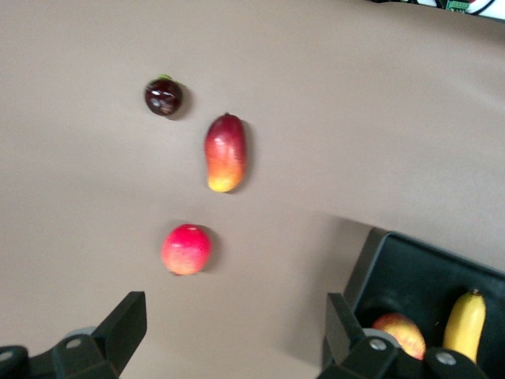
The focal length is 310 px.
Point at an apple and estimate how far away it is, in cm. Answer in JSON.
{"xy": [186, 248], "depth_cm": 46.7}
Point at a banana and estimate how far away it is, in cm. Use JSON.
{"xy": [465, 324], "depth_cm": 43.4}
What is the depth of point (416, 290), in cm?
48.0
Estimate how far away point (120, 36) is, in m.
0.535
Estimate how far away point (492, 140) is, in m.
0.452
